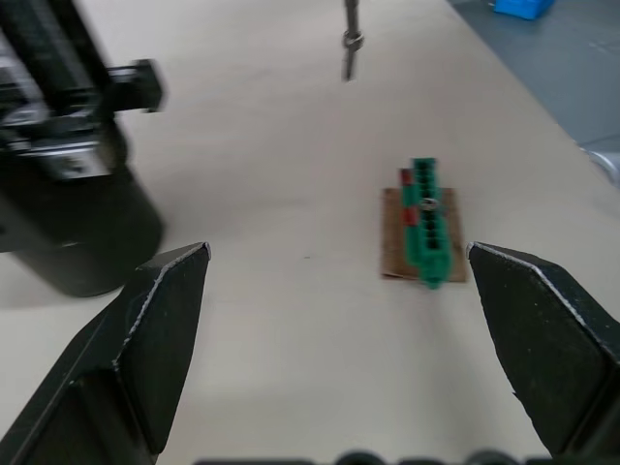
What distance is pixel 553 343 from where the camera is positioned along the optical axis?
6.7cm

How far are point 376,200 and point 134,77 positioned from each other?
0.089m

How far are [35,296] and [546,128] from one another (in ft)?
0.692

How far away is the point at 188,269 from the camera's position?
86 millimetres

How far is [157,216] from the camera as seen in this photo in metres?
0.147

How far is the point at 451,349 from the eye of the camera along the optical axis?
107 millimetres

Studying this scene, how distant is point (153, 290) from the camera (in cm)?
7.0

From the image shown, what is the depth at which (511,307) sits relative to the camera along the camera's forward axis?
0.267 ft

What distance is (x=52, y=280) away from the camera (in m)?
0.128

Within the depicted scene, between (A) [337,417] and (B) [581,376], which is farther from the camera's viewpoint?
(A) [337,417]

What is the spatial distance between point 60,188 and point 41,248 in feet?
0.072

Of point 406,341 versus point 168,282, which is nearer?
point 168,282

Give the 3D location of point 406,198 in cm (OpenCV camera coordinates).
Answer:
(3.4, -1.3, 13.7)

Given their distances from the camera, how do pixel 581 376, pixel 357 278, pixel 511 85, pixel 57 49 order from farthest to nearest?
pixel 511 85 > pixel 357 278 > pixel 57 49 > pixel 581 376

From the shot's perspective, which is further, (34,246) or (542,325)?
(34,246)

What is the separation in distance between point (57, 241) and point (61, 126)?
3.7 centimetres

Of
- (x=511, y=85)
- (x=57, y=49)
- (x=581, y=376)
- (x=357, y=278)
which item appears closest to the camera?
(x=581, y=376)

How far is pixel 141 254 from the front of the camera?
13.8cm

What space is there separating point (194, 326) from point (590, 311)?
0.258 ft

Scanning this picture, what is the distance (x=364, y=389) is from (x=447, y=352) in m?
0.025

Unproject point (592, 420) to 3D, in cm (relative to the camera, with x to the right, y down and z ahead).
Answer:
(4.5, 2.9, 6.1)

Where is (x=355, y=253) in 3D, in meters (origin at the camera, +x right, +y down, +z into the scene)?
(0.015, 0.006, 0.131)

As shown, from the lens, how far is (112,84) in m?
0.101
